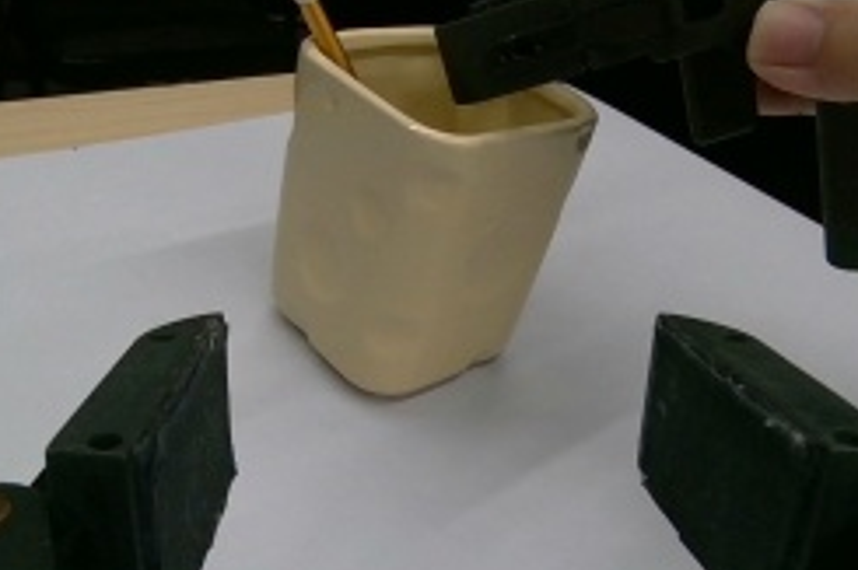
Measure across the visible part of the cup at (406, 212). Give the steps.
Physical size ≈ 9.6 cm
Endpoints: (286, 166), (537, 264)
Size in pixels = sqrt((537 - 286)^2 + (264 - 166)^2) = 269 px
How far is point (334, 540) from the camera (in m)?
0.240
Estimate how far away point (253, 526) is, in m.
0.238
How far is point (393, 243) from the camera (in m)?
0.243
